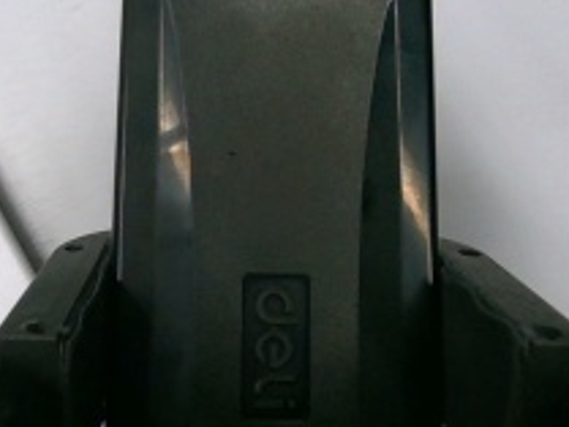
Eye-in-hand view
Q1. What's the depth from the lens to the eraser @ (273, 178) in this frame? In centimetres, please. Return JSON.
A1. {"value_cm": 7.8}

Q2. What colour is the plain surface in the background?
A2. White or light grey

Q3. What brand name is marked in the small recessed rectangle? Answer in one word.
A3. deli

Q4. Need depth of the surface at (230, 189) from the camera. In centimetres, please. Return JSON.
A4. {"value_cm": 7.7}

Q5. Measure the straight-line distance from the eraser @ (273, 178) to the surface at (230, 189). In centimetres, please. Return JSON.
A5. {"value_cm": 0.6}

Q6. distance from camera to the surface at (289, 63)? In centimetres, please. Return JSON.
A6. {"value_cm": 8.1}

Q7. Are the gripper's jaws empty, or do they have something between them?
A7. Something between them

